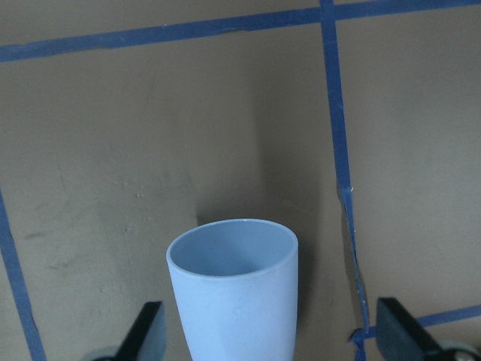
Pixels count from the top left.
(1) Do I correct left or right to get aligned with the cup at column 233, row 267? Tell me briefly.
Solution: Left, as far as I can tell.
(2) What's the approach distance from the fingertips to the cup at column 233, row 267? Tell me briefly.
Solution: The cup at column 233, row 267: 8.7 centimeters.
